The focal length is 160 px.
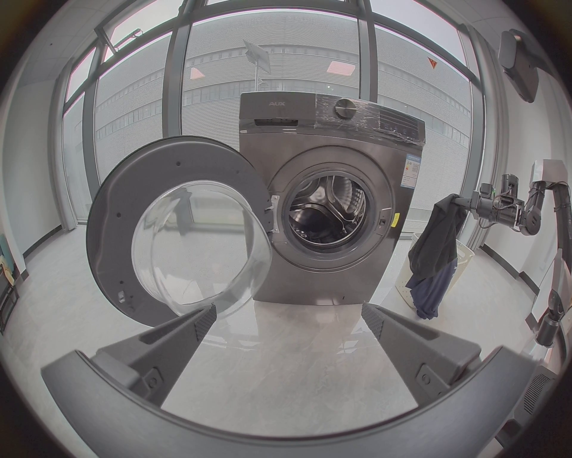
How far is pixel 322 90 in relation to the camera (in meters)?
0.85

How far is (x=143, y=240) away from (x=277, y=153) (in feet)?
1.24

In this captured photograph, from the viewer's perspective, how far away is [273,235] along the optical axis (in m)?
0.54

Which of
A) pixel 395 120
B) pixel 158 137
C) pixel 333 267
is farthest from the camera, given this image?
pixel 158 137

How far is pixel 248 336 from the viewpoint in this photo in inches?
21.77

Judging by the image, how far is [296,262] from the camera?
0.58 meters

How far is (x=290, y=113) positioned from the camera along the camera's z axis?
13.87 inches

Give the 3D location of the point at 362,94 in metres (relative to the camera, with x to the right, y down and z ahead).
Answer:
(0.549, -0.962, 0.823)

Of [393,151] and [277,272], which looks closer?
[393,151]

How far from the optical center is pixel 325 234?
2.348 ft

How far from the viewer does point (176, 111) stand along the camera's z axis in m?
0.87

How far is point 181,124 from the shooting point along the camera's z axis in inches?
38.15

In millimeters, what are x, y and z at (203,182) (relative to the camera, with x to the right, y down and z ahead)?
(-157, -88, 266)

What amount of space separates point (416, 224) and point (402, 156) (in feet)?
4.71

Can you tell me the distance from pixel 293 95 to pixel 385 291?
3.337 feet

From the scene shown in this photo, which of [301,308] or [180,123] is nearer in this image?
[301,308]

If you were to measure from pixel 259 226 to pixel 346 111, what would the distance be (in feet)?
1.24
